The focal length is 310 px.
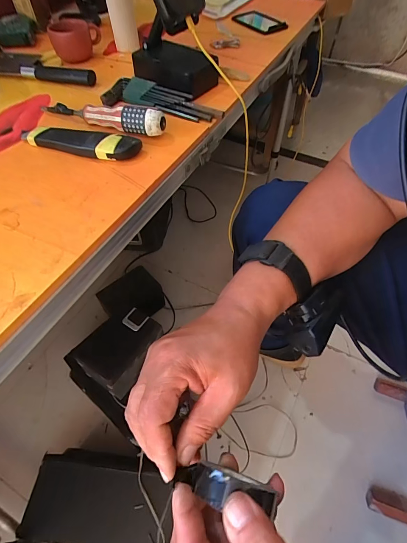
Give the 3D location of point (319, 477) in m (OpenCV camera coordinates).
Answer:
(0.233, 0.415, 0.617)

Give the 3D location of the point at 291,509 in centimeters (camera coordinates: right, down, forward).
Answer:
(16.8, 45.1, 58.2)

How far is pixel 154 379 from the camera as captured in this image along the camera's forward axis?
0.215 m

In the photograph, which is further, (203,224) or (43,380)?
(203,224)

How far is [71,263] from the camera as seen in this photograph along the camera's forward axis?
0.278 meters

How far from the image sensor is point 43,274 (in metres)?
0.269

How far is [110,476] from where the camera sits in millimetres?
532

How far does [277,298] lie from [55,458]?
0.526 metres

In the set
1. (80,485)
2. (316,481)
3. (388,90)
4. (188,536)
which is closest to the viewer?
(188,536)

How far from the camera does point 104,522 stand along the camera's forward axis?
0.493m

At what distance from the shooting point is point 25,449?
0.640 meters

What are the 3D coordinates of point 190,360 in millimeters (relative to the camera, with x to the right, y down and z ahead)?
(-9, 63, 218)

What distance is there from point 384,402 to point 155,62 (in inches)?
32.06

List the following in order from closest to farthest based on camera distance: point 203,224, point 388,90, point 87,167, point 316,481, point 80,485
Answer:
point 87,167 → point 80,485 → point 316,481 → point 203,224 → point 388,90

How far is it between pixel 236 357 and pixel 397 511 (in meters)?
0.612

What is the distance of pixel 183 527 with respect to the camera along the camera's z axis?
0.640ft

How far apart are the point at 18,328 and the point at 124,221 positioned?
14.0 cm

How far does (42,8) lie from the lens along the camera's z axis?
1.966ft

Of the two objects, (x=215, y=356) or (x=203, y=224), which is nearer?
(x=215, y=356)

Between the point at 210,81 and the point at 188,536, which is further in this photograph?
the point at 210,81

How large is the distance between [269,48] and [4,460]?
986mm

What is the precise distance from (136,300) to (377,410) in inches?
24.83

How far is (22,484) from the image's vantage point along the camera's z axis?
610 millimetres
